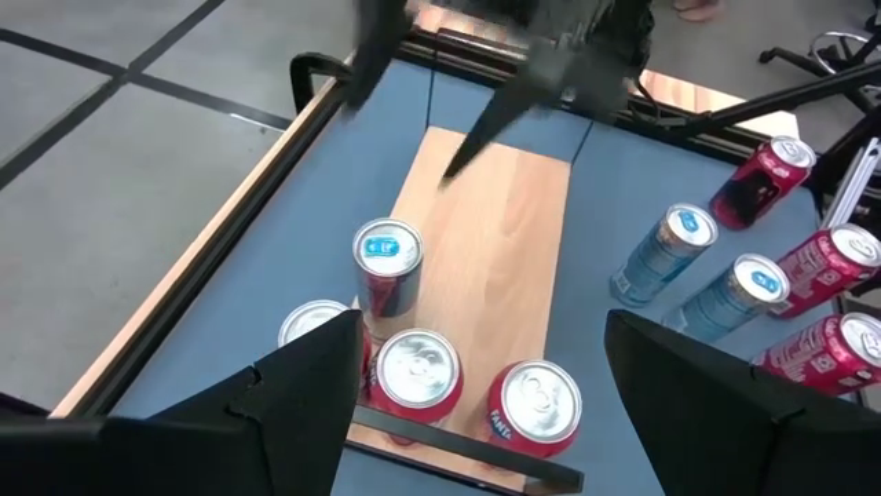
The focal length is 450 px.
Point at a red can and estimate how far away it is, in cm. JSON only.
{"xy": [772, 172], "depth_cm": 53.3}
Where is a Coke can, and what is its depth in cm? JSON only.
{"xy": [833, 261], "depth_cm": 45.7}
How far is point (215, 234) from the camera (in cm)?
49.9
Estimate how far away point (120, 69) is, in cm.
188.5
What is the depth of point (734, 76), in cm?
231.1
